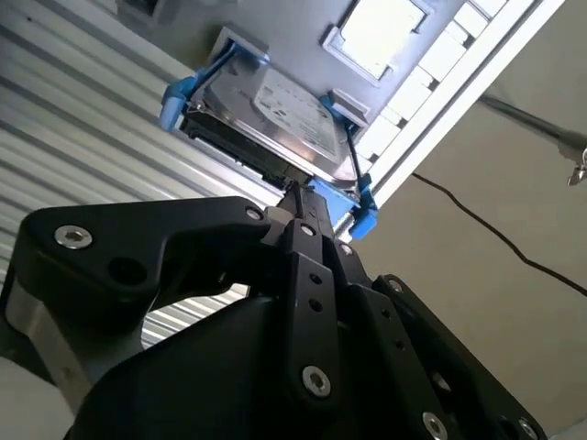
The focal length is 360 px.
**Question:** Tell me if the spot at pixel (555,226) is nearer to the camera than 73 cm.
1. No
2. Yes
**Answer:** 1.

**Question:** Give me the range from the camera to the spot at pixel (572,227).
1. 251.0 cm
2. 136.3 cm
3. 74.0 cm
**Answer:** 2.

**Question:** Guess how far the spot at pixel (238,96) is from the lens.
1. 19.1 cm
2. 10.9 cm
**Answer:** 1.

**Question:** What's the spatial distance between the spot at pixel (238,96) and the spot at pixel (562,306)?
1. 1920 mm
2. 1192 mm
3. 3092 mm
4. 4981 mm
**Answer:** 1.

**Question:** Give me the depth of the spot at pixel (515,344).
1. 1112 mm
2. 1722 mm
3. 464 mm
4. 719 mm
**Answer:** 2.

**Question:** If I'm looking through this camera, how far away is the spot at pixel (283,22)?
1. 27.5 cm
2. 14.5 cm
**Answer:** 1.

